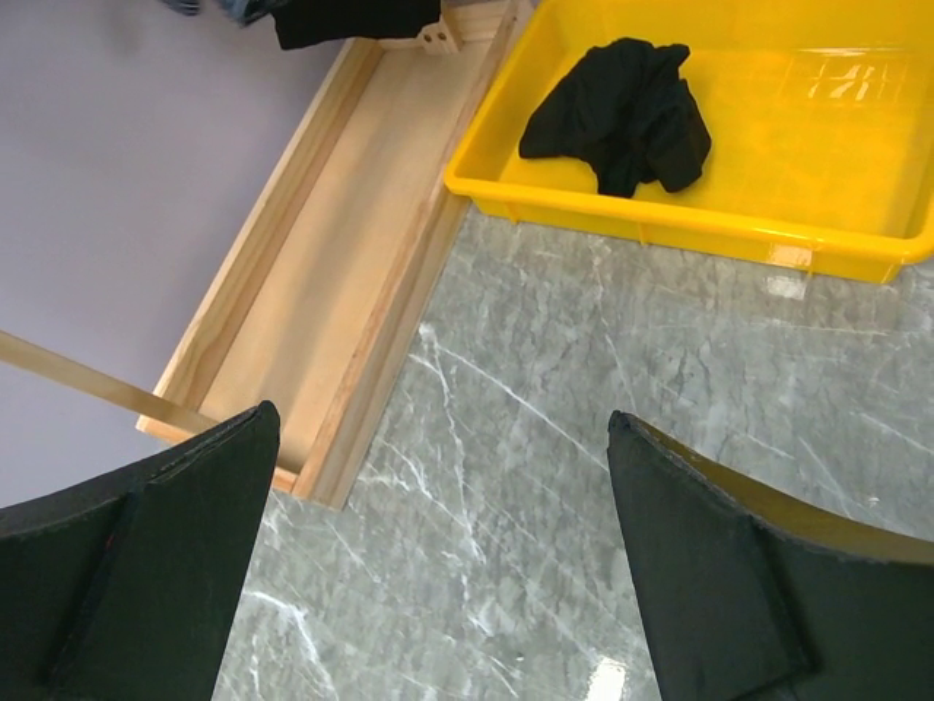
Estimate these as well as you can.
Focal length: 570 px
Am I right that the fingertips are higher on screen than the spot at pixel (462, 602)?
Yes.
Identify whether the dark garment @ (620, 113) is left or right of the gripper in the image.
Right, that's it.
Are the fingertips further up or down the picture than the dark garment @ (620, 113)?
The fingertips are further down in the picture.
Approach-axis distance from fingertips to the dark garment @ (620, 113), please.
Approximately 36.8cm.
